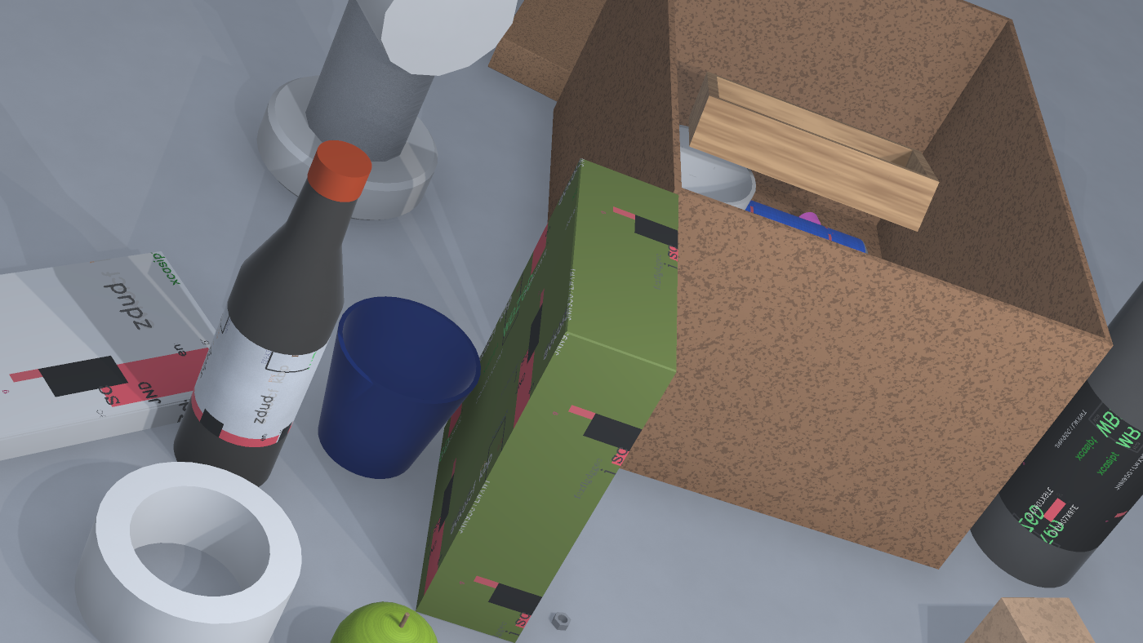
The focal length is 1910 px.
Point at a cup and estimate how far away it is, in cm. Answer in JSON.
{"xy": [402, 365], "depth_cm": 119.7}
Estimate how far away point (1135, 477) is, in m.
1.284
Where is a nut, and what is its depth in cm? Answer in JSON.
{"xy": [562, 618], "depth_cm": 114.3}
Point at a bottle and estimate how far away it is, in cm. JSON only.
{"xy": [275, 326], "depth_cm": 103.3}
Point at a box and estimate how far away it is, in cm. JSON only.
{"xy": [554, 401], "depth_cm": 99.8}
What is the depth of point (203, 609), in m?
0.982
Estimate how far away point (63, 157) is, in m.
1.277
